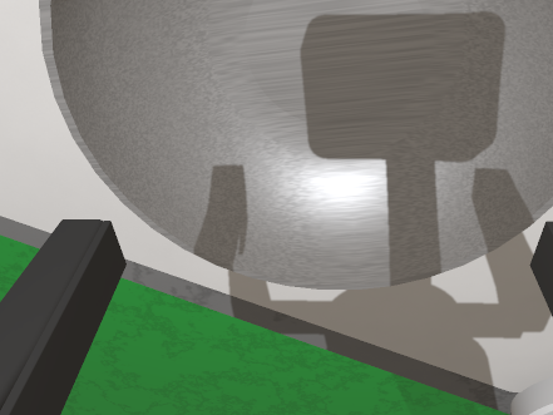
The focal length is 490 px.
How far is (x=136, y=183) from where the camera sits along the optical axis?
7.34 inches

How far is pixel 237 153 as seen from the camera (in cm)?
20.9

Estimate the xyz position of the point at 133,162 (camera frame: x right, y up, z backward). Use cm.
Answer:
(-5.2, 1.7, -18.6)

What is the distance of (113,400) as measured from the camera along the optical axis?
1851 mm

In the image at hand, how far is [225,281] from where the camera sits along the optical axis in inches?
11.30

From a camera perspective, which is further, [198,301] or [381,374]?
[381,374]

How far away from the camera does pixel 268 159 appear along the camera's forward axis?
213 mm

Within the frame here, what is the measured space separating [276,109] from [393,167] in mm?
55

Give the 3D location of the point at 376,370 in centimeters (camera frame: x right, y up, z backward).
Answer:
(32.0, -52.0, -155.4)

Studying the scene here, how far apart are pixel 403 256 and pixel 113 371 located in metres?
1.706

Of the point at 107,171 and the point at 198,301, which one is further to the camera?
the point at 198,301

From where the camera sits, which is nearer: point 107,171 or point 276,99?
point 107,171

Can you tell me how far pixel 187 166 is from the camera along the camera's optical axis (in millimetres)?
201

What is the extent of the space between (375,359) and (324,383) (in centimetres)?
139.6

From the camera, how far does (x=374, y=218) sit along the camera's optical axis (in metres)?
0.210

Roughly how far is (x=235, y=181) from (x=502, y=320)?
0.613ft

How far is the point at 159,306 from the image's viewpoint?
1.437 metres
